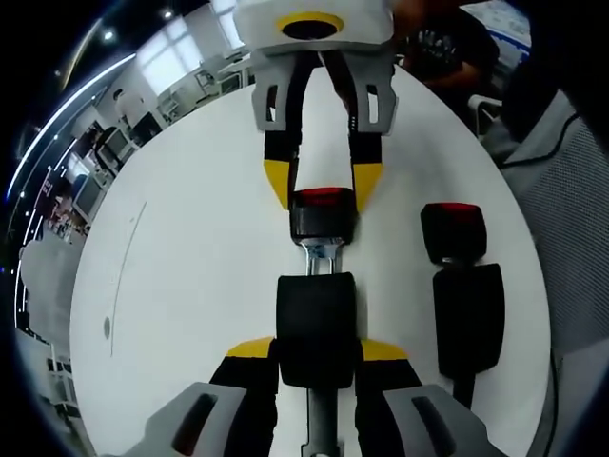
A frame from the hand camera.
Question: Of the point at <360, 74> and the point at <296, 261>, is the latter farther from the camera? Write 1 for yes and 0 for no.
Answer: 1

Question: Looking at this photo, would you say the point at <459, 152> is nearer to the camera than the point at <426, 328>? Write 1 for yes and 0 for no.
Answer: 0

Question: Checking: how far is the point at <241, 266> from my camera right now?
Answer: 17.3 cm

